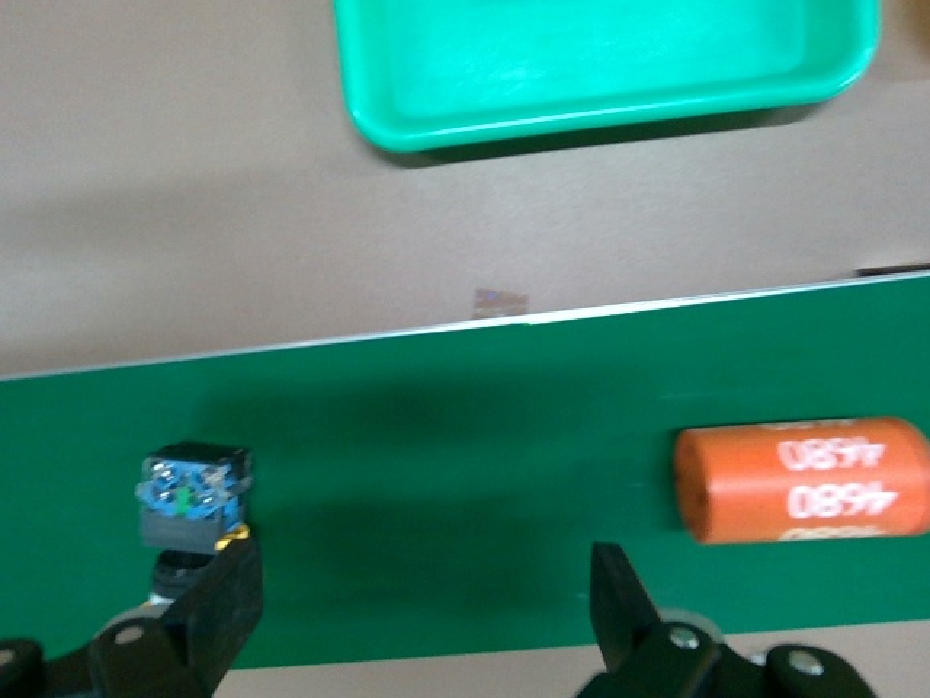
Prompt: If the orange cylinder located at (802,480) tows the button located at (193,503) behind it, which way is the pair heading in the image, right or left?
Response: Right.

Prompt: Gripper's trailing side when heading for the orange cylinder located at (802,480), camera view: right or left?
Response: Left.

